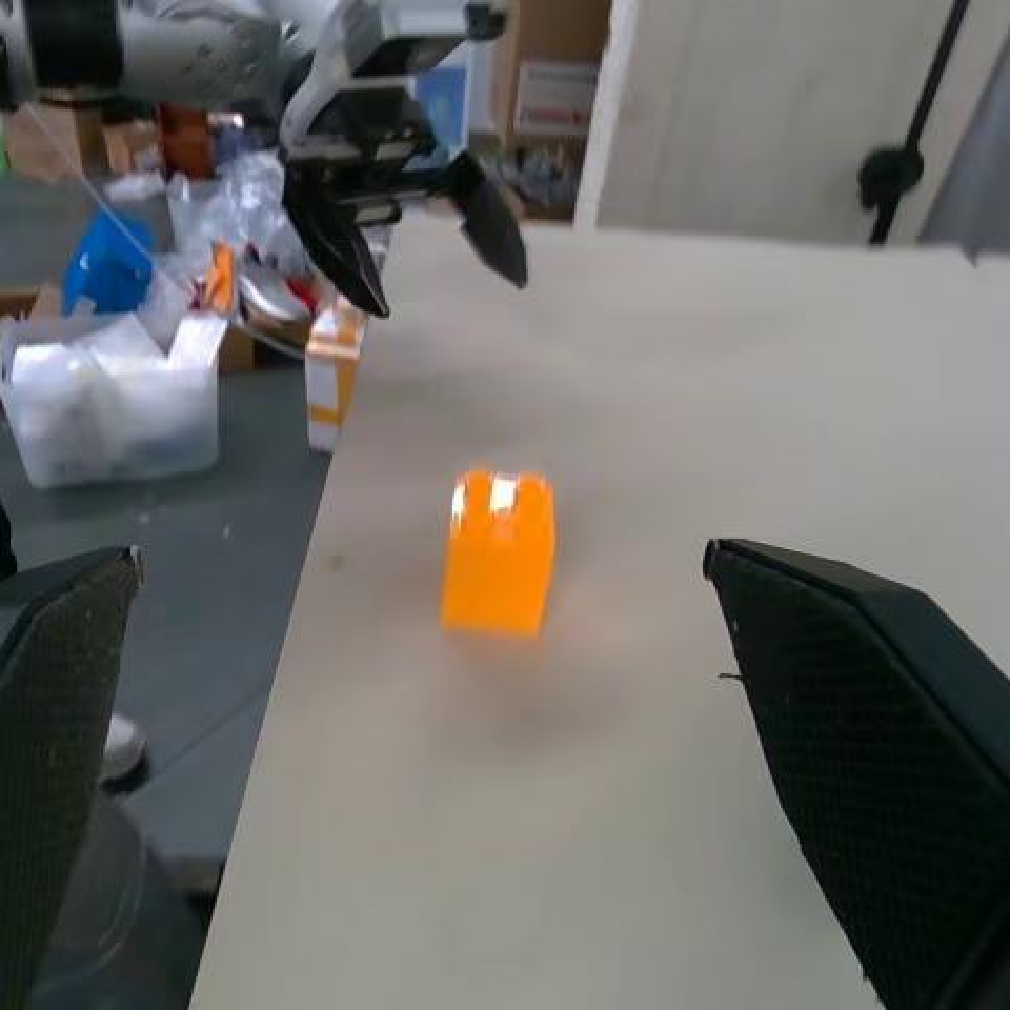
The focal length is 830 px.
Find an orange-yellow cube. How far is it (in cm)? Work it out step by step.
Location: (497, 552)
Opposite edges: (491, 634), (510, 475)
Apparent span = sqrt((510 - 491)**2 + (634 - 475)**2) = 160 px
Real span ~ 5.1 cm
Distance = focal length * real span / apparent span = 830 * 5.1 / 160 = 26.5 cm
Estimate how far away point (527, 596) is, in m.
0.25
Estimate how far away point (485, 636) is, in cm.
26.6
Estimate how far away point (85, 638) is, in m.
0.08
